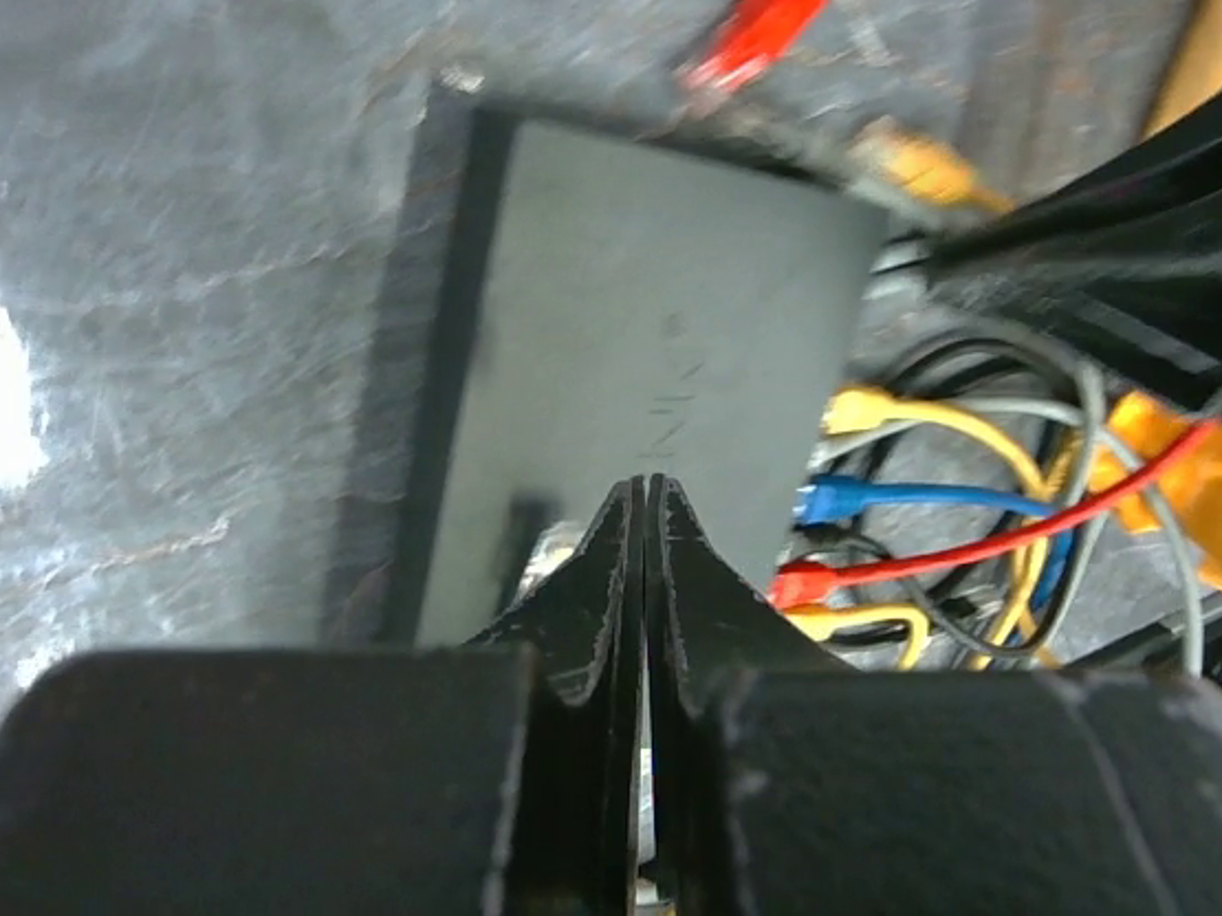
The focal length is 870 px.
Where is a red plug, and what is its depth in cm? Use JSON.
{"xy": [771, 14], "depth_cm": 19.7}
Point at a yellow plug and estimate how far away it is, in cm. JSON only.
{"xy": [923, 166], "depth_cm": 24.7}
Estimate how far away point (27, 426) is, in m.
0.158
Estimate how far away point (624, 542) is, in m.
0.115
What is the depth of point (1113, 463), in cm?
34.4
